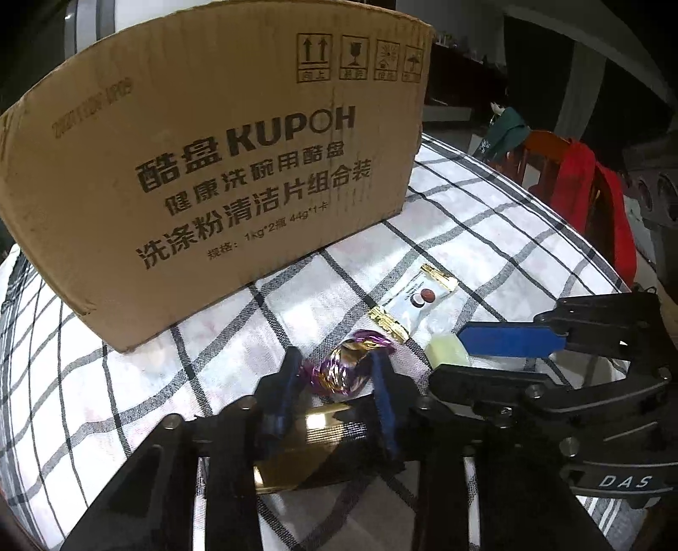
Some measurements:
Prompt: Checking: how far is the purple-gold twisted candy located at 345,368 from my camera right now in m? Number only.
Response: 0.109

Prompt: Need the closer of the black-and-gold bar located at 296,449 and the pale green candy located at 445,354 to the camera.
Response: black-and-gold bar

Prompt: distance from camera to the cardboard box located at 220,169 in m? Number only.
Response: 0.092

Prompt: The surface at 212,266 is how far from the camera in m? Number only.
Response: 0.124

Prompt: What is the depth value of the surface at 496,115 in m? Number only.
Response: 1.344

